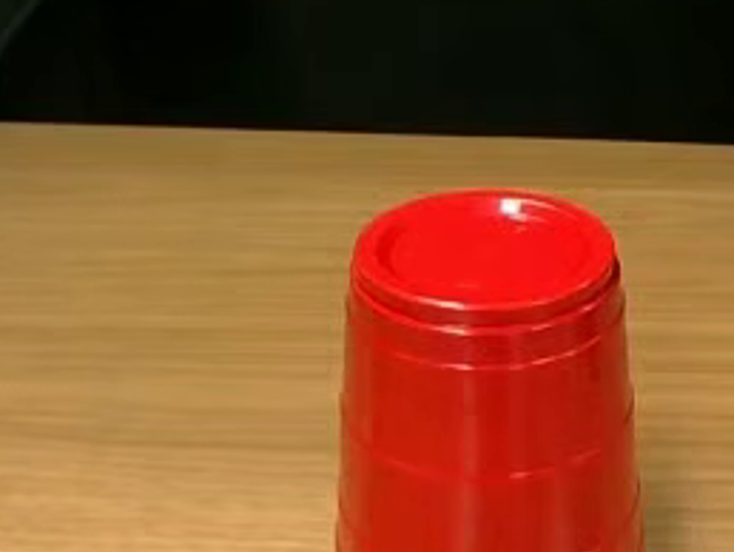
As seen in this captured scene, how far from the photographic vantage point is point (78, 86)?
74.7 cm

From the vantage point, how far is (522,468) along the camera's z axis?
244 millimetres

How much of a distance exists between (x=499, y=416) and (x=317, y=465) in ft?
0.475

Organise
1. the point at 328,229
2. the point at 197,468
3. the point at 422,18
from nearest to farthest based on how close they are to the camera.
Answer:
the point at 197,468
the point at 328,229
the point at 422,18

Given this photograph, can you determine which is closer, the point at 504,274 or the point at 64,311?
the point at 504,274

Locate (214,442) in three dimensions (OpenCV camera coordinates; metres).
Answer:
(-0.051, 0.057, 0.388)

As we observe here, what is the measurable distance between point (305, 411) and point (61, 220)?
0.213 meters

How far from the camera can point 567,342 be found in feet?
0.785

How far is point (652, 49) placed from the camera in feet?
2.176

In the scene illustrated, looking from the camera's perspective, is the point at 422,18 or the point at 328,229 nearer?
the point at 328,229

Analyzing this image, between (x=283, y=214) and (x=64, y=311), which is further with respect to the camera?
(x=283, y=214)

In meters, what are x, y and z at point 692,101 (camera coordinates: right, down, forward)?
(0.200, -0.108, 0.670)

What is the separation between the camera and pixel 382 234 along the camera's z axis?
26.0 centimetres

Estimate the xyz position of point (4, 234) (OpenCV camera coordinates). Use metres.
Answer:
(-0.168, -0.019, 0.548)

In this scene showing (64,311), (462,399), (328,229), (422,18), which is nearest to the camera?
(462,399)

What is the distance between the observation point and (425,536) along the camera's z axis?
0.253 m

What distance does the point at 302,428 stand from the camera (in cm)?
39.2

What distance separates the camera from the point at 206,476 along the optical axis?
14.63 inches

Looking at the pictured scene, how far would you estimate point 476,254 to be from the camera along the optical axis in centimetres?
25.3

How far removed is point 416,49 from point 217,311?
0.961 ft

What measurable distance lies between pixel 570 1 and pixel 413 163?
0.521 feet

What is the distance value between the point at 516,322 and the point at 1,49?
1.898 feet

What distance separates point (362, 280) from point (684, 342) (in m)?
0.215
